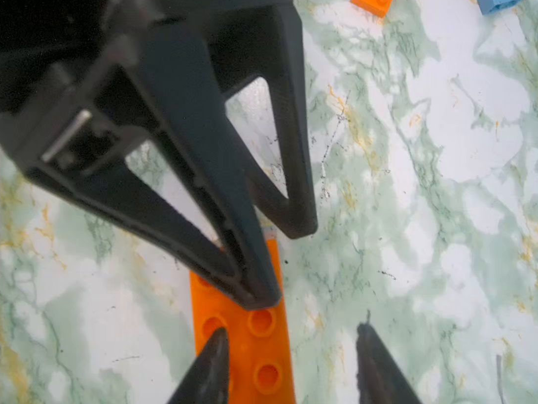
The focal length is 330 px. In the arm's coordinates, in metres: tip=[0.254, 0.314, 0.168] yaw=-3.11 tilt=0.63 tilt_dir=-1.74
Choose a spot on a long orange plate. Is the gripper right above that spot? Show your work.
Long orange plate: at (268, 376)
Spot straight below the gripper: (290, 327)
Offset right in the picture ≈ -0.007 m
Offset up in the picture ≈ -0.014 m
Picture right, in the arm's axes = (cos(yaw), sin(yaw)) = (cos(-3.11), sin(-3.11)) = (-1.000, -0.032)
Picture up, in the arm's axes = (-sin(yaw), cos(yaw)) = (0.032, -1.000)
Move = offset right × picture right + offset up × picture up = -0.007 × (-1.000, -0.032) + (-0.014) × (0.032, -1.000) = (0.007, 0.014) m
Goal = tip + move = (0.254, 0.314) + (0.007, 0.014) = (0.261, 0.328) m
Length of the move = √(0.007² + 0.014²) = 0.016 m
Lined up (within 0.02 m)? 0.016 < 0.02, so yes
